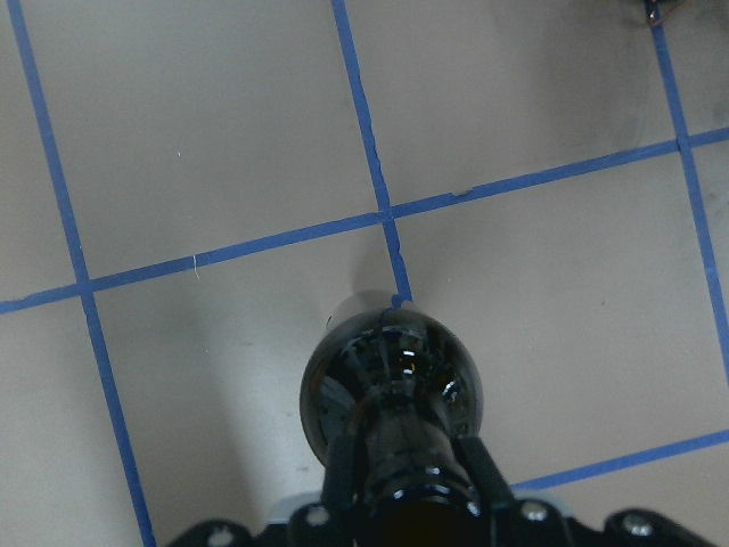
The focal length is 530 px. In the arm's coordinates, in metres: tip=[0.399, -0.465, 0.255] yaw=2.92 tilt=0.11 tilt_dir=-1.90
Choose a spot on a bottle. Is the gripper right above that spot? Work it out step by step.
Bottle: at (393, 389)
Going straight down, the gripper lands at: (406, 468)
Offset right in the picture ≈ -0.002 m
Offset up in the picture ≈ 0.020 m
Picture right, in the arm's axes = (cos(yaw), sin(yaw)) = (cos(2.92), sin(2.92)) = (-0.976, 0.220)
Picture up, in the arm's axes = (-sin(yaw), cos(yaw)) = (-0.220, -0.976)
Move = offset right × picture right + offset up × picture up = -0.002 × (-0.976, 0.220) + 0.020 × (-0.220, -0.976) = (-0.002, -0.020) m
Goal = tip + move = (0.399, -0.465) + (-0.002, -0.020) = (0.397, -0.485) m
Distance to move = √((-0.002)² + (-0.020)²) = 0.02010 m
Lined up (within 0.02 m)? 0.02010 ≥ 0.02, so no
